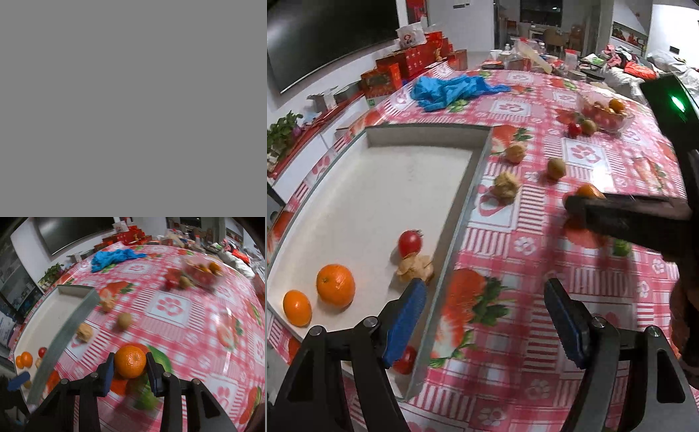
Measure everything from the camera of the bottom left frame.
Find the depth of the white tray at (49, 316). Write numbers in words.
two hundred twenty-five millimetres
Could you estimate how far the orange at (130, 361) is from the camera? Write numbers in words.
one hundred millimetres
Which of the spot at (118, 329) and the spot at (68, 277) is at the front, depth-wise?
the spot at (118, 329)
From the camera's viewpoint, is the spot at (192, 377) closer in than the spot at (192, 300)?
yes
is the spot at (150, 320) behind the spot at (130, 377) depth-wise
yes
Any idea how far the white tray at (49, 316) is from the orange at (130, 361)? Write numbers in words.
two hundred seventy-two millimetres
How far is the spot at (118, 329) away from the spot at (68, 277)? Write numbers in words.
three hundred twenty-six millimetres
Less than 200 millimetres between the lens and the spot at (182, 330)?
yes
